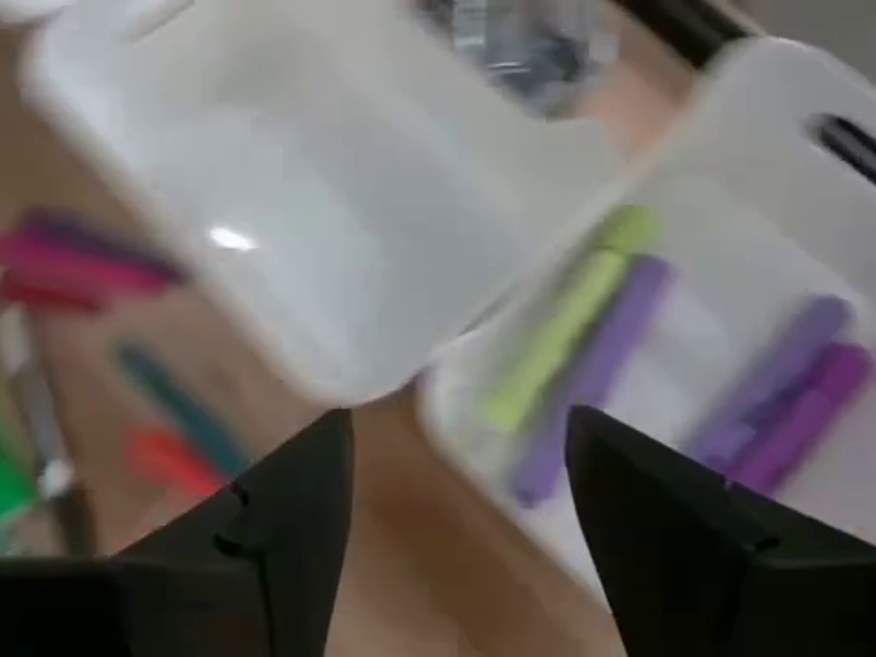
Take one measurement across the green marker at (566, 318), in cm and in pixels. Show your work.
Actual size ≈ 11.9 cm
Opposite edges: (491, 426), (645, 208)
Apparent size = sqrt((645 - 491)^2 + (426 - 208)^2) = 267 px
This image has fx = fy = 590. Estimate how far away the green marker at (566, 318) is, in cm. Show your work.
Distance = focal length * actual size / apparent size = 590 * 11.9 / 267 = 26.3 cm
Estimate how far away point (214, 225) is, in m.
0.284
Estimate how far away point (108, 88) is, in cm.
25.1
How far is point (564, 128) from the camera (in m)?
0.224
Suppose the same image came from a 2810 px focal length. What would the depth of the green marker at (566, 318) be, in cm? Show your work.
Distance = focal length * actual size / apparent size = 2810 * 11.9 / 267 = 125.2 cm
